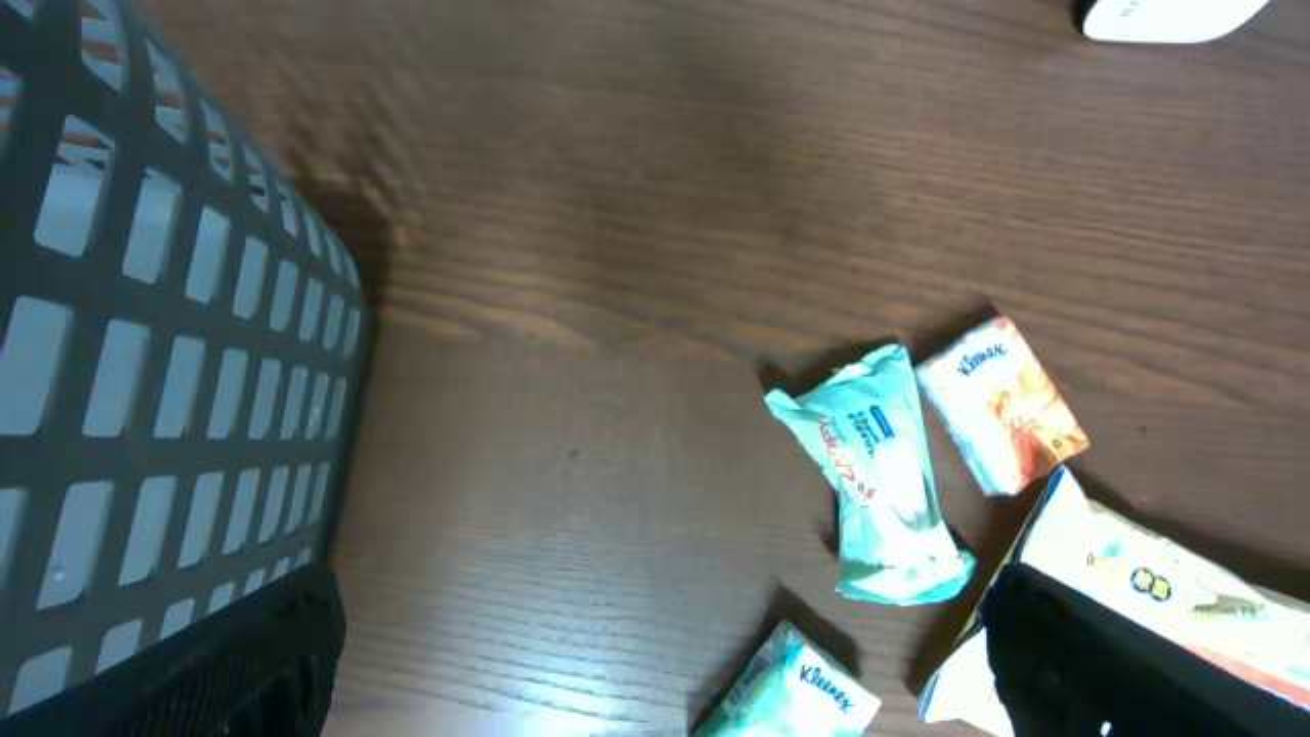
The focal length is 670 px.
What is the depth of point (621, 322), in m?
0.345
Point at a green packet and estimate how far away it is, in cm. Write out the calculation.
Pixel: (852, 420)
Edges: (835, 373), (921, 603)
Size in pixels = sqrt((921 - 835)^2 + (603 - 373)^2) = 246 px
True size: about 11.1 cm
Distance = focal length * true size / size in pixels = 670 * 11.1 / 246 = 30.2 cm
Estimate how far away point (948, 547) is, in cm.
30.0
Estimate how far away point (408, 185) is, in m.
0.352
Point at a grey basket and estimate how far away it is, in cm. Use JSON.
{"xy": [185, 316], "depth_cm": 16.8}
